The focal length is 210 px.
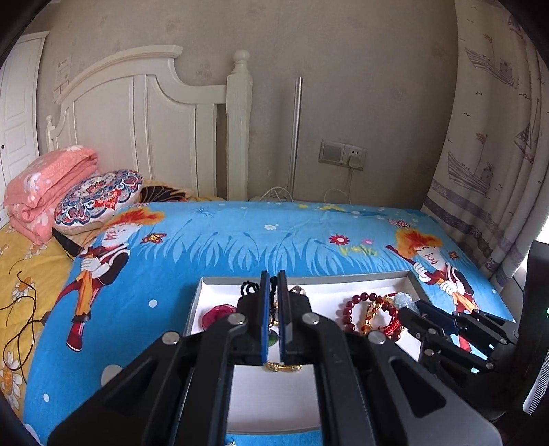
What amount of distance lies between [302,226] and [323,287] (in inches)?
6.36

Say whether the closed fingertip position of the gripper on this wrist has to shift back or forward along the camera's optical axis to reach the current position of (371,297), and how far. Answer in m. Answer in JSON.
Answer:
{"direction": "forward", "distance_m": 0.108}

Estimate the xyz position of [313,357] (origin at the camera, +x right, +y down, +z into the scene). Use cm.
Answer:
(1.4, 4.8, 6.5)

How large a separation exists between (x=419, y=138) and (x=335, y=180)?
397mm

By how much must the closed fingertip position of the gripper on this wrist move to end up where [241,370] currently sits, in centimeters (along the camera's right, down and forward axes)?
(-3.2, 10.6, 4.0)

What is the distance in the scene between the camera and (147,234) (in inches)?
13.01

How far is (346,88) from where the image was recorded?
1.946ft

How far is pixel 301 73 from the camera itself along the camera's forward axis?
58.7cm

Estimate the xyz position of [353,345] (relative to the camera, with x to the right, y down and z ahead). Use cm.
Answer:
(3.1, 4.6, 6.8)

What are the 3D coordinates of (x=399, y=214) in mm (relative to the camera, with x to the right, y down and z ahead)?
(328, -30, 486)

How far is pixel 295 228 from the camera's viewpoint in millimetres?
392

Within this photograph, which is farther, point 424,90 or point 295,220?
point 424,90

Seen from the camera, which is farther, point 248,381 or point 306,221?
point 306,221

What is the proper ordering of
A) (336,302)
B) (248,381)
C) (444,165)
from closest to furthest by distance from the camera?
(248,381) < (336,302) < (444,165)

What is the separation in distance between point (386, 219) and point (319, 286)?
302 millimetres

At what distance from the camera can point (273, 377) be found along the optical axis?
166mm

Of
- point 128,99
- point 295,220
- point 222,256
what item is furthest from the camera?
point 128,99

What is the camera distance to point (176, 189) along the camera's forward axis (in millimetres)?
747

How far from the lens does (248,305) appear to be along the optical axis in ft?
0.294

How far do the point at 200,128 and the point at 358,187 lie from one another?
639 mm

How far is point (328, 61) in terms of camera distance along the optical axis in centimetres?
55.0

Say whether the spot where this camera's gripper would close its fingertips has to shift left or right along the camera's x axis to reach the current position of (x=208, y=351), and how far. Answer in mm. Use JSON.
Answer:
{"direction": "left", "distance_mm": 21}

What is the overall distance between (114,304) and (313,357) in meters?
0.272

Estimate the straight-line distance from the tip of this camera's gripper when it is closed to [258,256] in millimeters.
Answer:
193

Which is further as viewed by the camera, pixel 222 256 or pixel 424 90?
pixel 424 90

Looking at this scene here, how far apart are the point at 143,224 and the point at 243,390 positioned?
33.5 cm

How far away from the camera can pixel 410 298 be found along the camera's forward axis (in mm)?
174
